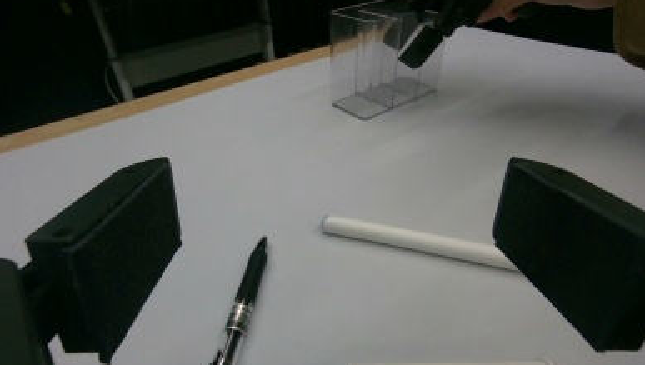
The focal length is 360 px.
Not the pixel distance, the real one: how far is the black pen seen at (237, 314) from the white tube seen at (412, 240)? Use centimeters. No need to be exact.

Approx. 12 cm.

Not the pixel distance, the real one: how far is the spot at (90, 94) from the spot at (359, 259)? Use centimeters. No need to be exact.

Approx. 189 cm.

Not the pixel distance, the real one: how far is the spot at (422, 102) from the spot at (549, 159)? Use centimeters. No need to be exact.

Approx. 15 cm.

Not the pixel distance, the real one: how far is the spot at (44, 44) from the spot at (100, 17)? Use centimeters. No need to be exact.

Approx. 29 cm.

